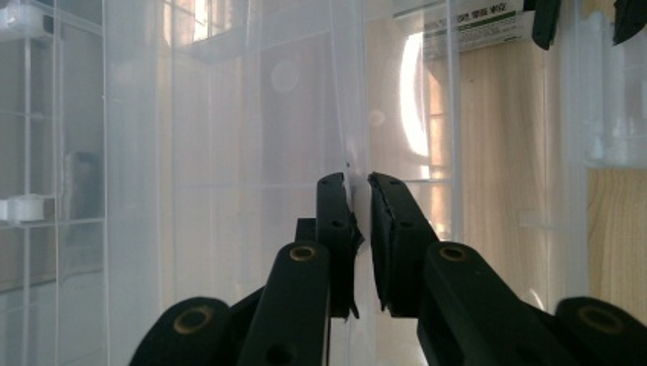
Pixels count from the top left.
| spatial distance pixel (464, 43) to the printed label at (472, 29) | 2.2 cm |
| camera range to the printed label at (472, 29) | 21.2 cm |
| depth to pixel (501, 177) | 23.9 cm |
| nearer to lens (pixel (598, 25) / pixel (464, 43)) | pixel (598, 25) |
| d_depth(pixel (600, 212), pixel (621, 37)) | 6.1 cm |
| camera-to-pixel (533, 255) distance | 22.9 cm |
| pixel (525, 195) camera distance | 23.1 cm |
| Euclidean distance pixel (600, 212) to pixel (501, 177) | 6.1 cm |
